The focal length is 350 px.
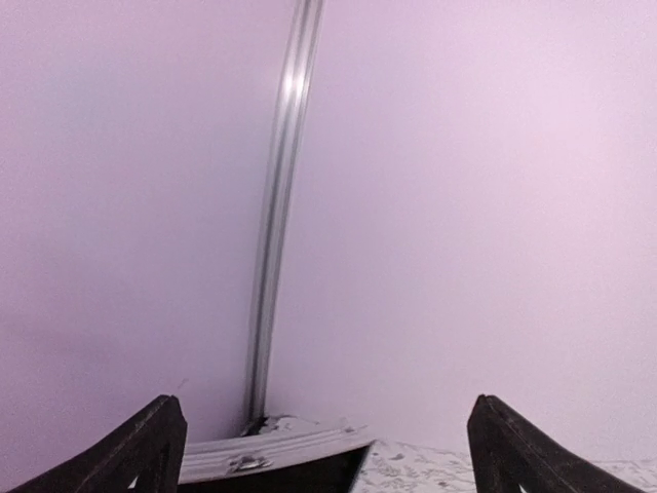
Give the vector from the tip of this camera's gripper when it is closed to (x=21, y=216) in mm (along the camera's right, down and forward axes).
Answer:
(-172, -66, 51)

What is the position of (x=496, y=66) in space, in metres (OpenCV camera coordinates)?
(0.238, -0.244, 0.407)

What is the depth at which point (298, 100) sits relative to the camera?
1.546 ft

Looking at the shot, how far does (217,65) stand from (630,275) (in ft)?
2.072

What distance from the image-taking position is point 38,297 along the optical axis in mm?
164

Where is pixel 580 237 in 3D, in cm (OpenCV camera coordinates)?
(37.0, -0.5, 41.7)

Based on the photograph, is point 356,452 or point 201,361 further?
point 201,361

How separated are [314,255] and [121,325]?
314mm

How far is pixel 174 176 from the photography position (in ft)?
0.931

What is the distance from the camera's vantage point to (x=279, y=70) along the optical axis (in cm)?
44.0

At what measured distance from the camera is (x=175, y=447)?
3.34 inches

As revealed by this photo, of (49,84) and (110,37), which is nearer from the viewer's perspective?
(49,84)

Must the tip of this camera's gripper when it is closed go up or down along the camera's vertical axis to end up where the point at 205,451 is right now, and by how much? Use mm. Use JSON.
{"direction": "down", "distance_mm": 90}

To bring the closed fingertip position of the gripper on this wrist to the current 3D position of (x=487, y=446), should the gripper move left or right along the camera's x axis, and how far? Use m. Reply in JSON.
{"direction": "right", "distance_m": 0.045}

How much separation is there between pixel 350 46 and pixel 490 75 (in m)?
0.202

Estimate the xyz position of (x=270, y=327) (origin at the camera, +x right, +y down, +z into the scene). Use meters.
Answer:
(-0.089, 0.138, 0.551)

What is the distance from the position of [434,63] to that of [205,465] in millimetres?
515

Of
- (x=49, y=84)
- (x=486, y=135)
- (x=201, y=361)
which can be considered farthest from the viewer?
(x=486, y=135)

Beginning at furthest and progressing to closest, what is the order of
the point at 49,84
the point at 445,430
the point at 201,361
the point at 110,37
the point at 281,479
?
1. the point at 445,430
2. the point at 201,361
3. the point at 281,479
4. the point at 110,37
5. the point at 49,84

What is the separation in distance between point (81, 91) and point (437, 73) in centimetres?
42.7

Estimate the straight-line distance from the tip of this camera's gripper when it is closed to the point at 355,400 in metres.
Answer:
0.502

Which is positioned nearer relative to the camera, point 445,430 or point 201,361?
point 201,361

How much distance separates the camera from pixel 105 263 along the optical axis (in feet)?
0.726

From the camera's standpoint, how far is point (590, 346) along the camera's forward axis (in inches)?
17.11

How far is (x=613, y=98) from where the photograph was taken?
1.201ft

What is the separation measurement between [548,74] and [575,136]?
9.5cm

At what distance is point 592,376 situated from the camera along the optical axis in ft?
1.441
